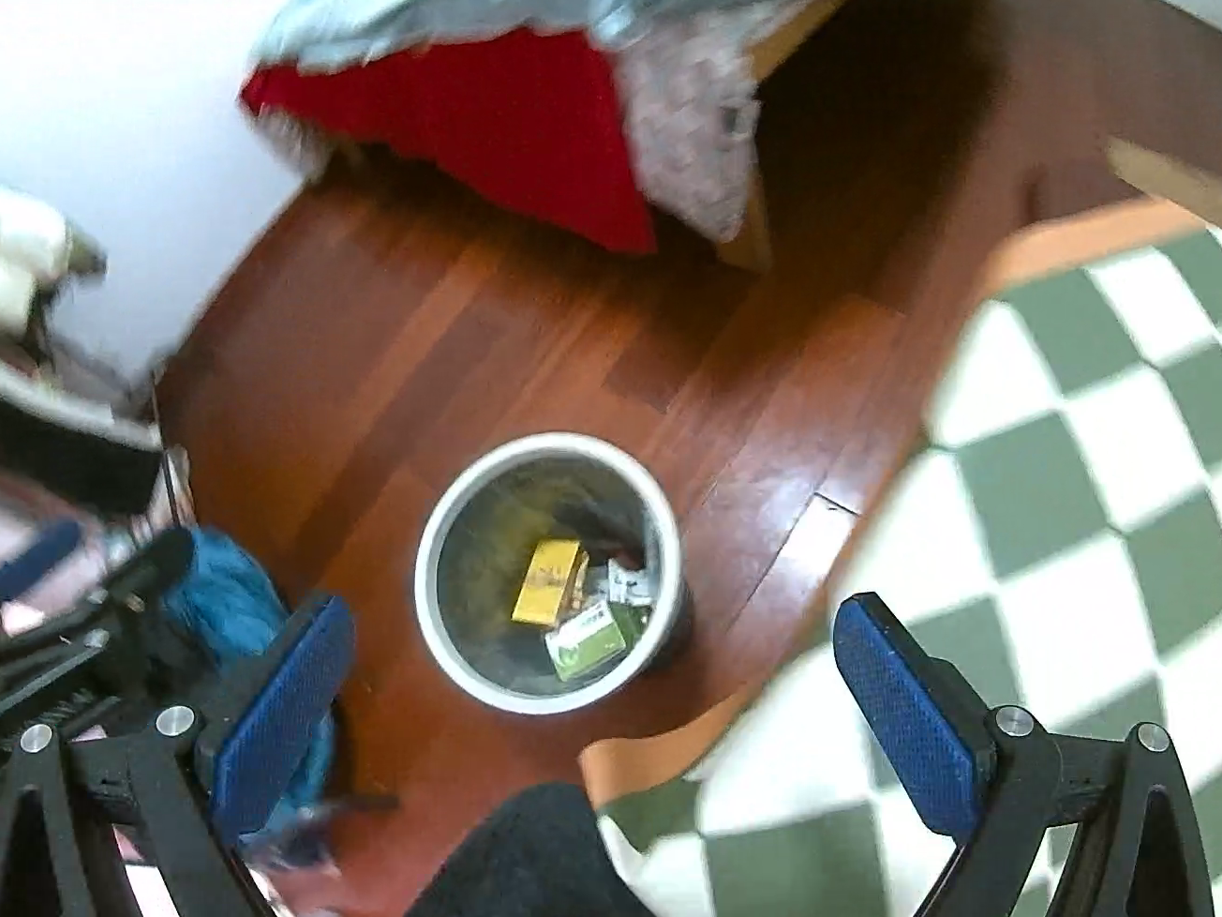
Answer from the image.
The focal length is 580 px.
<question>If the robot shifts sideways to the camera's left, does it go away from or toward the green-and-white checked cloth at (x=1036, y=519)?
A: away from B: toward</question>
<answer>A</answer>
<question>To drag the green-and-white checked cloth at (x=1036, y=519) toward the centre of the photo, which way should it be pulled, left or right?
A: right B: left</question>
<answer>B</answer>
